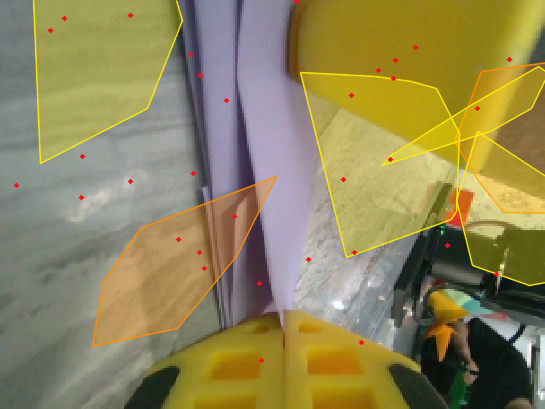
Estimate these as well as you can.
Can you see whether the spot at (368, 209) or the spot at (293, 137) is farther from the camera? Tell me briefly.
the spot at (368, 209)
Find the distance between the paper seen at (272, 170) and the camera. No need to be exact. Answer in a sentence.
It's roughly 8 centimeters from the lens.
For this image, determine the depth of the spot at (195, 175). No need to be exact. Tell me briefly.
Looks like 6 centimeters.
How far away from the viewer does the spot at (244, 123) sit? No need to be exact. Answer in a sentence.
The depth is 7 centimeters.
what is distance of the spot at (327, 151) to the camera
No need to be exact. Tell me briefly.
Maybe 10 centimeters.
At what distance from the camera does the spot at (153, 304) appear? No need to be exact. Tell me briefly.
Maybe 6 centimeters.
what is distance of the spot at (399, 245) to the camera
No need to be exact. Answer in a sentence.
It's about 26 centimeters away.
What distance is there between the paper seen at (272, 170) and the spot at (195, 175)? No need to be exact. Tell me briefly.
2 centimeters
